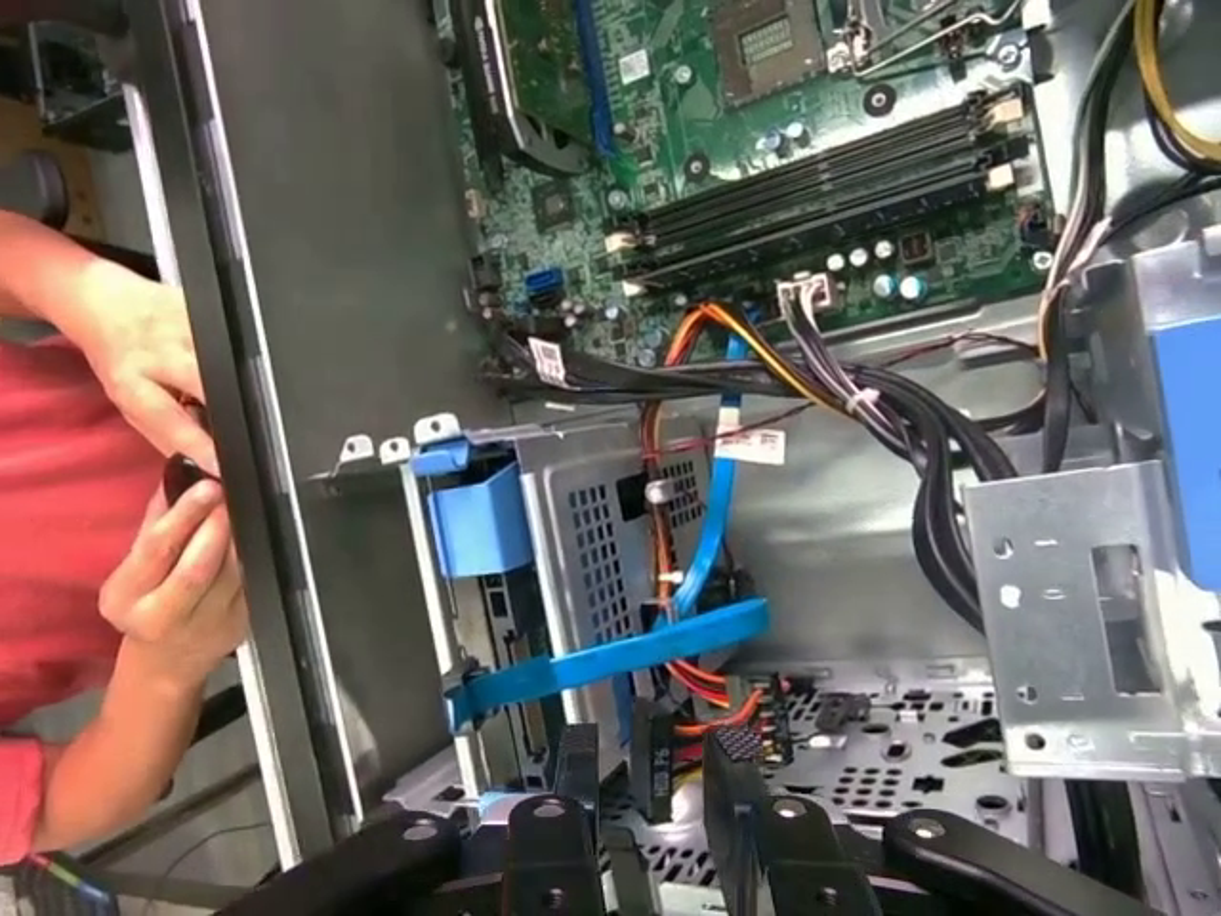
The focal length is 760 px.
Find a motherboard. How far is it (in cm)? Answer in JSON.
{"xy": [668, 153], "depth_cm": 32.8}
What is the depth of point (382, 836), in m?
0.105
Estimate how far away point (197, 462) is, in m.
0.456
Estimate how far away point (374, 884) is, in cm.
9.4
